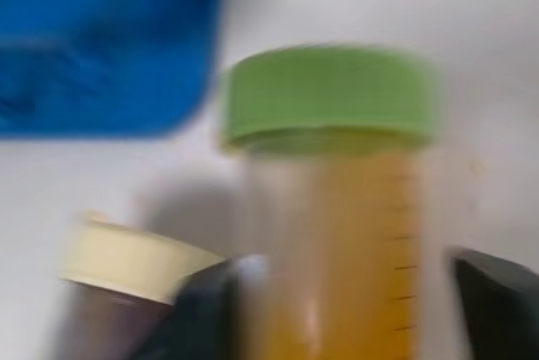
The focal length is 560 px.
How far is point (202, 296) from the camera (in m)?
0.088
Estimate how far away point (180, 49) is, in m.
0.139
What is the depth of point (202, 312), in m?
0.084
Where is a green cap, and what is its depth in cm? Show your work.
Location: (309, 86)
Edges: (328, 45), (330, 127)
Apparent span = √((330 − 328)² + (127 − 45)²) = 82 px
Physical span ≈ 1.3 cm
Distance = focal length × physical span / apparent span = 560 × 1.3 / 82 = 8.9 cm
